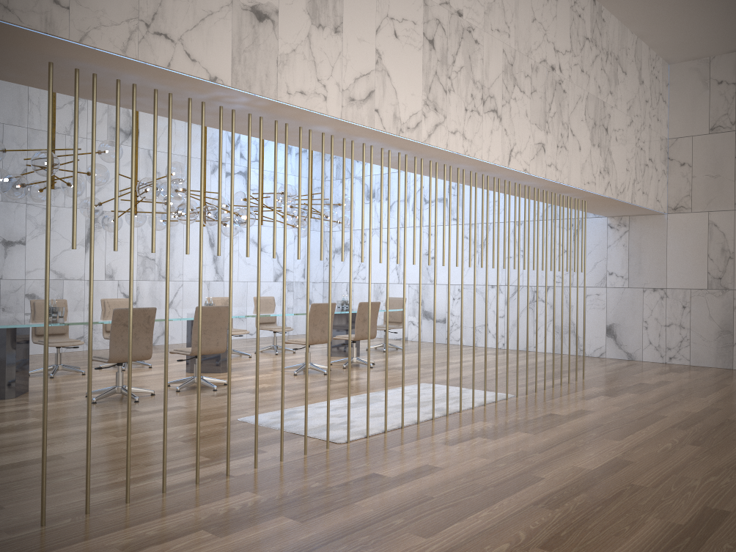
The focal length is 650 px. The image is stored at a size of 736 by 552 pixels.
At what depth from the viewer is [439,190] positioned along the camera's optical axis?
45.4 ft

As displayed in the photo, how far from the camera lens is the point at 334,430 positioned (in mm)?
5606

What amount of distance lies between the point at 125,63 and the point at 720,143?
974 cm

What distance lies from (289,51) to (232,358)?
719 cm

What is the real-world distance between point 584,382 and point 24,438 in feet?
21.7

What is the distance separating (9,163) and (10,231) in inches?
43.3

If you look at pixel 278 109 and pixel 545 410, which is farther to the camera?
pixel 545 410

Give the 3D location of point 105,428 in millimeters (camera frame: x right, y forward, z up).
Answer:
(-2283, 5652, -1325)

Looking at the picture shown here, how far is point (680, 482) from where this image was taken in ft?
14.2

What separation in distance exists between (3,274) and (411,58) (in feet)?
26.9

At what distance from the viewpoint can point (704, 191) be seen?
413 inches

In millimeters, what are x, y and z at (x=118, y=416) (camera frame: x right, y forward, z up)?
(-2352, 6131, -1326)

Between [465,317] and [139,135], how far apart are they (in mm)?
7294

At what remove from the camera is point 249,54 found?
4.11 m

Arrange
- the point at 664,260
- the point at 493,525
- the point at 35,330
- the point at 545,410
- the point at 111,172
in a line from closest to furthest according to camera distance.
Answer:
the point at 493,525 → the point at 545,410 → the point at 35,330 → the point at 664,260 → the point at 111,172

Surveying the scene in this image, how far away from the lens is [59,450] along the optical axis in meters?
4.92

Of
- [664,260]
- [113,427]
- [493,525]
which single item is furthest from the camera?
[664,260]

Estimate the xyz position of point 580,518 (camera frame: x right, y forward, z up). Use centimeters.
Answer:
(119, 364, -136)

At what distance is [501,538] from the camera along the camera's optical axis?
3347 millimetres

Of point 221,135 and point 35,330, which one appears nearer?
point 221,135

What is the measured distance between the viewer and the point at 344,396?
7327 mm

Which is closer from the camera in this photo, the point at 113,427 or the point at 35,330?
the point at 113,427

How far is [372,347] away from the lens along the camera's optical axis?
40.2 feet
